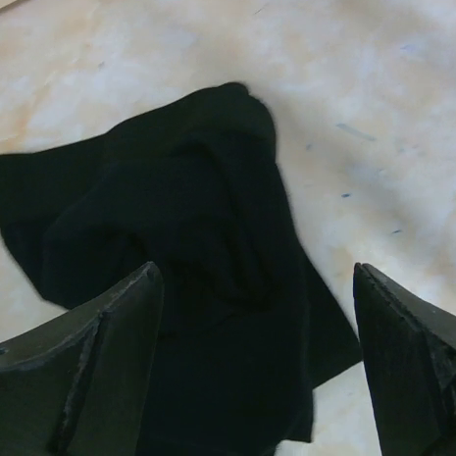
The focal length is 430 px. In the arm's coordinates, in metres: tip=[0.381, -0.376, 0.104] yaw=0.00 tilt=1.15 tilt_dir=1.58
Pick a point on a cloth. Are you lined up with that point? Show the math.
Cloth: pixel (160, 191)
Spot straight below the gripper: (261, 298)
Offset right in the picture ≈ -0.042 m
Offset up in the picture ≈ 0.039 m
Picture right, in the arm's axes = (cos(yaw), sin(yaw)) = (cos(0.00), sin(0.00)) = (1.000, 0.000)
Picture up, in the arm's axes = (-sin(yaw), cos(yaw)) = (0.000, 1.000)
Move = offset right × picture right + offset up × picture up = -0.042 × (1.000, 0.000) + 0.039 × (0.000, 1.000) = (-0.042, 0.039) m
Target = tip + move = (0.381, -0.376) + (-0.042, 0.039) = (0.339, -0.337) m
Distance to move = √((-0.042)² + 0.039²) = 0.057 m
Lined up (within 0.02 m)? 0.057 ≥ 0.02, so no
